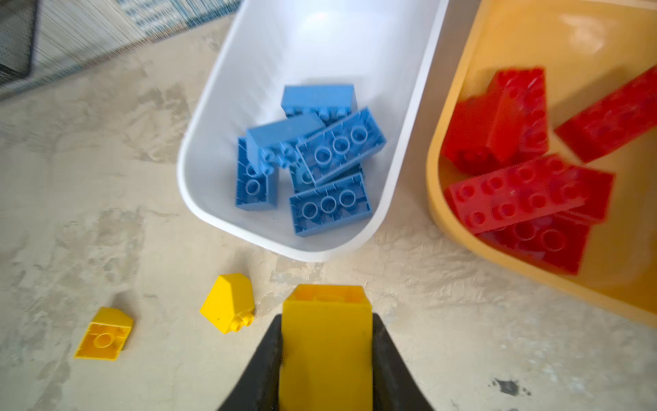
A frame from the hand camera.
Input: Sweeping across the image from its right edge, which of the yellow lego seen at (229, 306) or the red lego seen at (535, 189) would the gripper draw level with first?
Output: The red lego.
Input: If this photo were mirrored side-to-side, on which side of centre would the yellow lego seen at (229, 306) be: right or left?
Output: Right.
